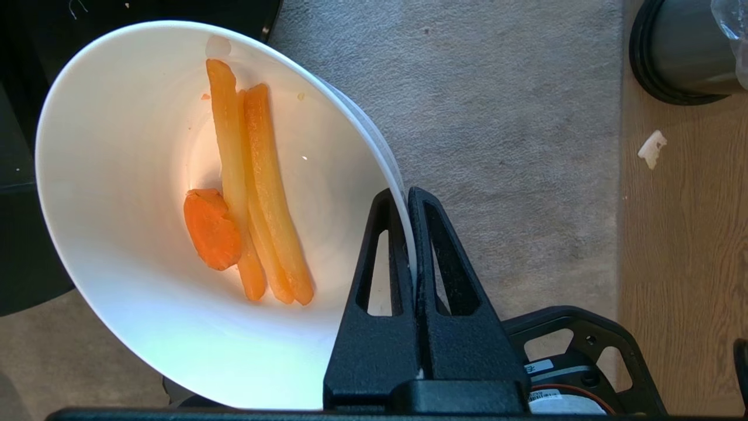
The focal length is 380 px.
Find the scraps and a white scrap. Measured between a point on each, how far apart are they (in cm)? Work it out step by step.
Scraps: pixel (250, 193), depth ≈ 13.2 cm
White scrap: pixel (652, 149), depth ≈ 69.5 cm
Gap in the image plane ≈ 57.2 cm
Depth gap = 69.5 − 13.2 = 56.3 cm
Straight-line distance = √(gap in the image plane² + depth gap²) = √(57.2² + 56.3²) = 80.3 cm
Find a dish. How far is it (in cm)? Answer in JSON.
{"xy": [145, 175], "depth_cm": 13.6}
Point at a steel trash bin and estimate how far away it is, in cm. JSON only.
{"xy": [683, 52], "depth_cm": 57.4}
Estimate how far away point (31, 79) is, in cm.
29.8
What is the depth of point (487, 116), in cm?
69.8
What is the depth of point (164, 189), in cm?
14.3
